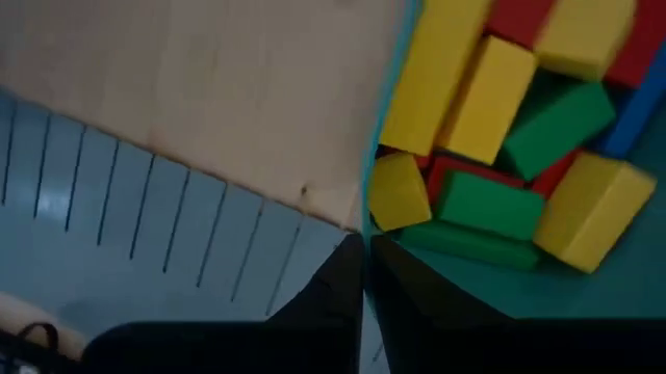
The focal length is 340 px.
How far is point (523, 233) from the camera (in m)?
0.214
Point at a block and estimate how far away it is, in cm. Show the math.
Pixel: (500, 135)
Edges: (462, 155), (513, 44)
Apparent span = √((513 − 462)² + (155 − 44)²) = 122 px
Real span ≈ 6.6 cm
Depth = focal length × real span ÷ apparent span = 340 × 6.6 ÷ 122 = 18.4 cm
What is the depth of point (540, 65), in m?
0.192
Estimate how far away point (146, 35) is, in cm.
24.9
